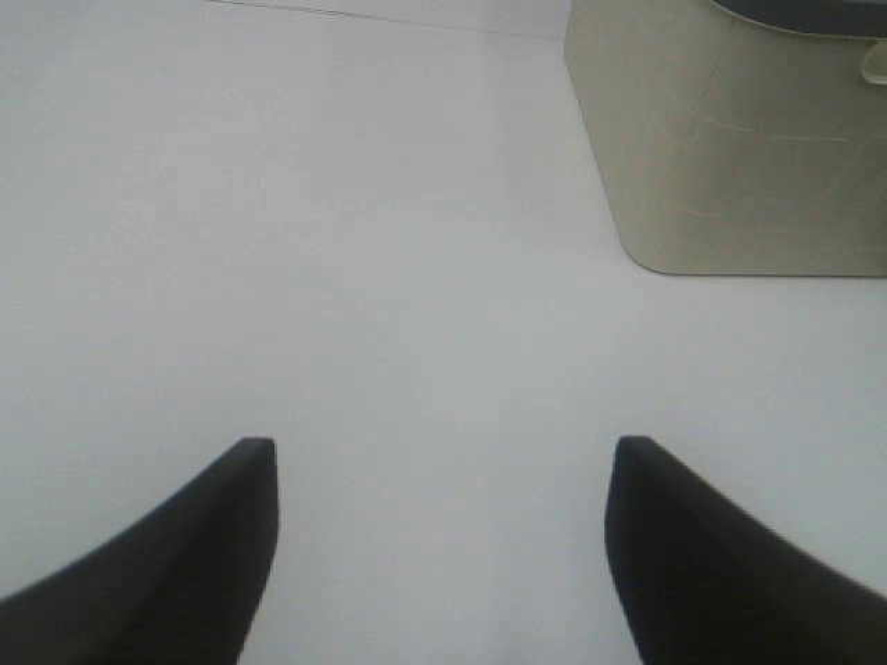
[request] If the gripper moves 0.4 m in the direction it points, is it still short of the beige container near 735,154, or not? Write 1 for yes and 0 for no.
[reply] 0
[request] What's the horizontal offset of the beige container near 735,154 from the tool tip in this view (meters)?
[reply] 0.165 right
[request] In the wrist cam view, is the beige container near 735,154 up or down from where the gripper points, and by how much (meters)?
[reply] 0.015 up
